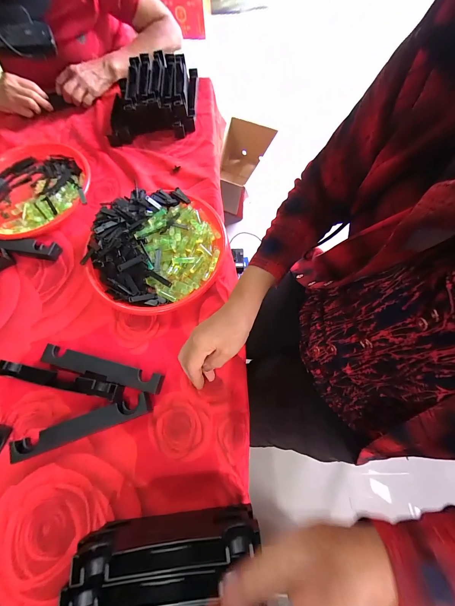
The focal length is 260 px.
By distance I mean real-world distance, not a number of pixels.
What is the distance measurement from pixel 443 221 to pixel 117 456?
458mm

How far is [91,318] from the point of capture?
1.469ft

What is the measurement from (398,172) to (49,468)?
1.818 ft

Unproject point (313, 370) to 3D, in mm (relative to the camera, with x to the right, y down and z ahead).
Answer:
(146, 114, 437)

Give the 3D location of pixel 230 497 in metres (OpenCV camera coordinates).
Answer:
(0.004, 0.270, 0.356)

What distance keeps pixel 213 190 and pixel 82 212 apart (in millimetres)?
270

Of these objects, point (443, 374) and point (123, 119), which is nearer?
point (443, 374)

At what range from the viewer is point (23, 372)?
390mm

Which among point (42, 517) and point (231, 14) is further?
point (231, 14)

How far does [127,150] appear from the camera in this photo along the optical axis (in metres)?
0.572

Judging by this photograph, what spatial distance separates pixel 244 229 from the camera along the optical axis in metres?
1.295

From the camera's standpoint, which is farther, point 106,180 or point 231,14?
point 231,14

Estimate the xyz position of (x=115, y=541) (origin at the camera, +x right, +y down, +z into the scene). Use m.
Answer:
(-0.126, 0.270, 0.291)

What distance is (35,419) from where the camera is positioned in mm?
393

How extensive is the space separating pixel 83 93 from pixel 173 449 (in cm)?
78.0

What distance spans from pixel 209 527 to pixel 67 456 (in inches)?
9.09

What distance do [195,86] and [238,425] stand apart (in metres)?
0.784

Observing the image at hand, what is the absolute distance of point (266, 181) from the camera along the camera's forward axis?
1.183 meters

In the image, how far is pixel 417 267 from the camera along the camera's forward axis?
22.4 cm

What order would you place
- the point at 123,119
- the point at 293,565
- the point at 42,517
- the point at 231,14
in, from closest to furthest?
the point at 293,565 → the point at 42,517 → the point at 123,119 → the point at 231,14

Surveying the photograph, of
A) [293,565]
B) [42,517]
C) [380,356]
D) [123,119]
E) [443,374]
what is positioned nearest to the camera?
[293,565]

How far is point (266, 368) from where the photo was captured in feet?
1.735

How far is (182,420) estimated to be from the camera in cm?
38.3
